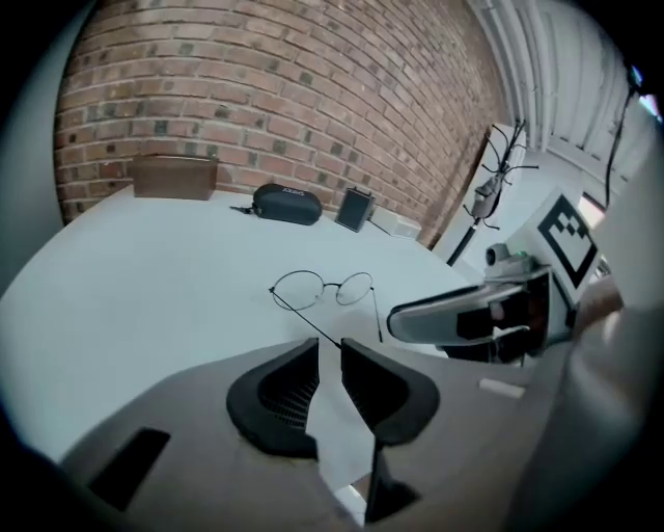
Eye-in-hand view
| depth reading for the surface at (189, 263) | 157mm |
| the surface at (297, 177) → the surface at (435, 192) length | 915mm |
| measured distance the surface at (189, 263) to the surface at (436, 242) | 1682mm |
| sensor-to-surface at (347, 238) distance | 420mm |
